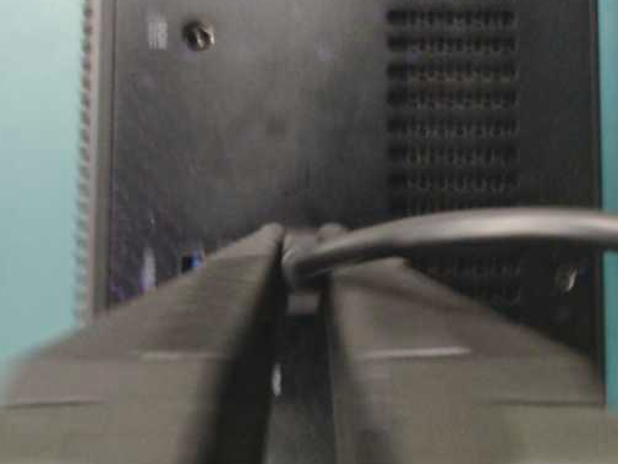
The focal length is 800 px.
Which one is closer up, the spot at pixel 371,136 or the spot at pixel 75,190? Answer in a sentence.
Comparing the spot at pixel 371,136 with the spot at pixel 75,190, the nearer to the camera is the spot at pixel 371,136.
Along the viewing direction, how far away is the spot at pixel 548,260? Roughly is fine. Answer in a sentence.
Measured from the camera, the spot at pixel 548,260 is 174 millimetres away.
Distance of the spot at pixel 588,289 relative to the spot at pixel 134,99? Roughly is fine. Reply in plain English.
Straight-line distance, the spot at pixel 134,99 to the spot at pixel 588,289: 107 millimetres.
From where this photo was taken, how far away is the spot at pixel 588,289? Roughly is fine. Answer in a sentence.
From the viewpoint of this photo, the spot at pixel 588,289 is 174 millimetres away.
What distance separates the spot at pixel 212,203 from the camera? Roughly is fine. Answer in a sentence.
The distance between the lens and the spot at pixel 212,203 is 172 millimetres.
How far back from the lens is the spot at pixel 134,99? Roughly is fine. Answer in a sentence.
The spot at pixel 134,99 sits 172 millimetres from the camera.
